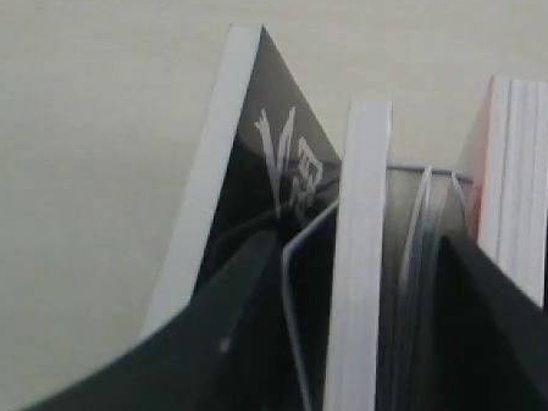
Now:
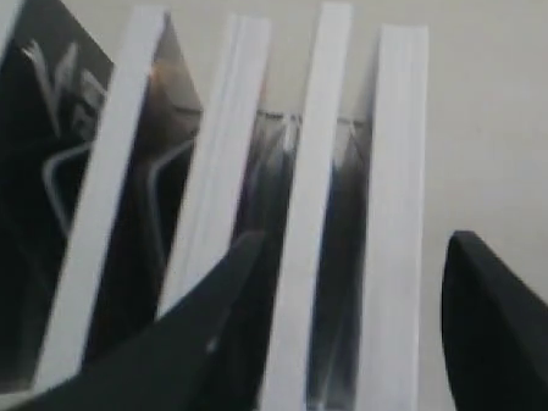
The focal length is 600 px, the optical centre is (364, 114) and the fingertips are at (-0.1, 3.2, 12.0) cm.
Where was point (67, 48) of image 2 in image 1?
[288, 113]
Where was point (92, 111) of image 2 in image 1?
[304, 184]
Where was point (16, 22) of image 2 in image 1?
[249, 90]
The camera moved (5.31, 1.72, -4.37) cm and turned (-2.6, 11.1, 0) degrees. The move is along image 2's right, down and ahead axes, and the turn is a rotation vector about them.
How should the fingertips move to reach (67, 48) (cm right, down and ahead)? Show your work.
Same point in image 1: (288, 113)
Lens distortion: small
With the camera's turn undone = (288, 113) rotated by (2.6, -11.1, 0) degrees = (165, 85)
Disparity in x = 165 - 67 = 98 px
Pixels from centre = 165 - 364 = -199 px
Depth = (focal length * move right - pixels from centre * move ahead) / disparity = (600 * 5.31 - (-199) * (-4.37)) / 98 = (3186 - 869.63) / 98 = 2316.37 / 98 = 23.6 cm
Right of the camera = (x - centre x) * depth / focal length = (67 - 364) * 23.6 / 600 = -11.7 cm
Down from the camera = (y - centre y) * depth / focal length = (48 - 114) * 23.6 / 600 = -2.6 cm
From the fingertips = (right, down, depth) - fingertips = (-11.7, -2.6, 23.6) - (-0.1, 3.2, 12.0) = (-11.6, -5.8, 11.6) cm
Is that point where the fingertips would close? no
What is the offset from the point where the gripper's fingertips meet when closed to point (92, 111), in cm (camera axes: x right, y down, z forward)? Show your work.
Same point in image 1: (304, 184)
Lens distortion: small
With the camera's turn undone = (304, 184) rotated by (2.6, -11.1, 0) degrees = (183, 159)
Disparity in x = 183 - 92 = 91 px
Pixels from centre = 183 - 364 = -181 px
Depth = (focal length * move right - pixels from centre * move ahead) / disparity = (600 * 5.31 - (-181) * (-4.37)) / 91 = (3186 - 790.97) / 91 = 2395.03 / 91 = 26.3 cm
Right of the camera = (x - centre x) * depth / focal length = (92 - 364) * 26.3 / 600 = -11.9 cm
Down from the camera = (y - centre y) * depth / focal length = (111 - 114) * 26.3 / 600 = -0.1 cm
From the fingertips = (right, down, depth) - fingertips = (-11.9, -0.1, 26.3) - (-0.1, 3.2, 12.0) = (-11.8, -3.3, 14.3) cm
Is that point where the fingertips would close? no
